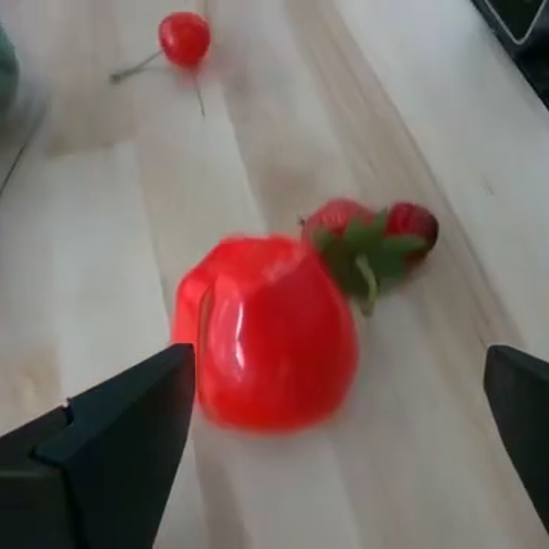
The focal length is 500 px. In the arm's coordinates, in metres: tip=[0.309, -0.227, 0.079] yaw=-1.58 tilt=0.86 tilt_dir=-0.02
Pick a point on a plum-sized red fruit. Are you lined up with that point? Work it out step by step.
Plum-sized red fruit: at (261, 330)
Where the gripper would land, going straight down: (328, 417)
Error right in the image: about -0.020 m
Error up in the image: about 0.018 m
Image right, in the arm's axes = (cos(yaw), sin(yaw)) = (cos(-1.58), sin(-1.58)) = (-0.009, -1.000)
Image up, in the arm's axes = (-sin(yaw), cos(yaw)) = (1.000, -0.009)
Move = error right * image right + error up * image up = -0.020 * (-0.009, -1.000) + 0.018 * (1.000, -0.009) = (0.018, 0.020) m
New position = tip + move = (0.309, -0.227) + (0.018, 0.020) = (0.327, -0.207) m
Distance to move = sqrt(0.018^2 + 0.020^2) = 0.027 m
Lined up (within 0.02 m)? 0.027 >= 0.02, so no
